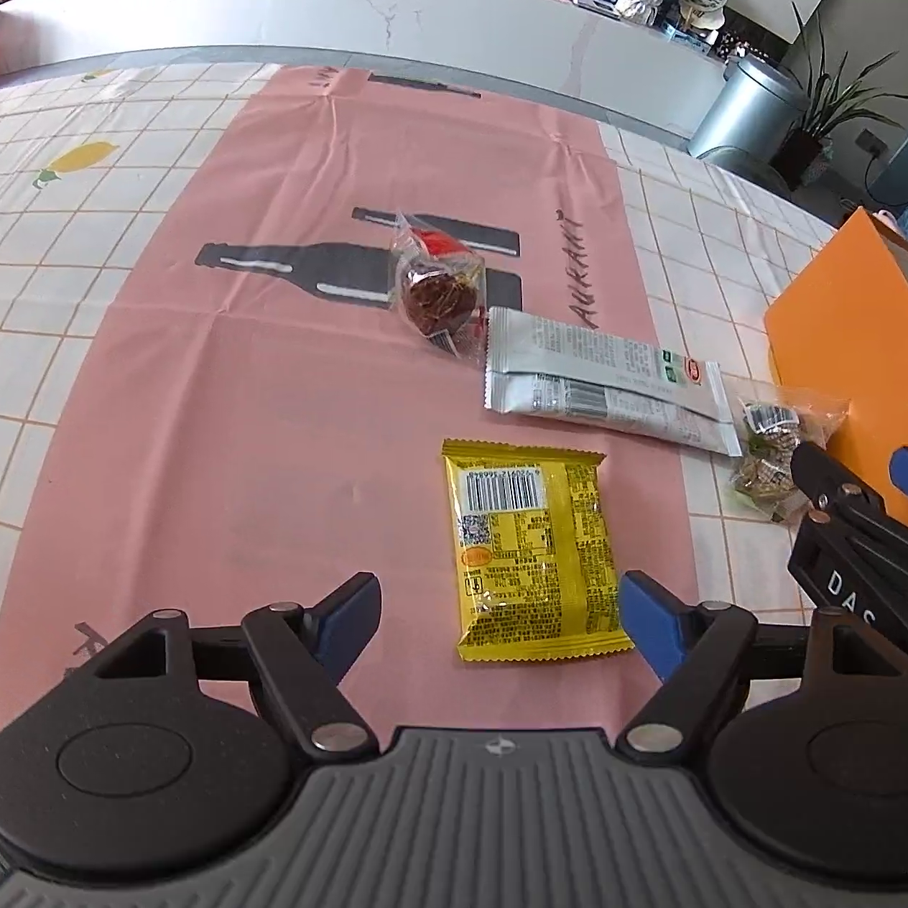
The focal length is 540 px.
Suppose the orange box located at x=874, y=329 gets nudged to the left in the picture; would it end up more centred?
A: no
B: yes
B
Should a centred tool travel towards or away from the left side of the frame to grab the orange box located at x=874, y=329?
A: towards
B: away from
B
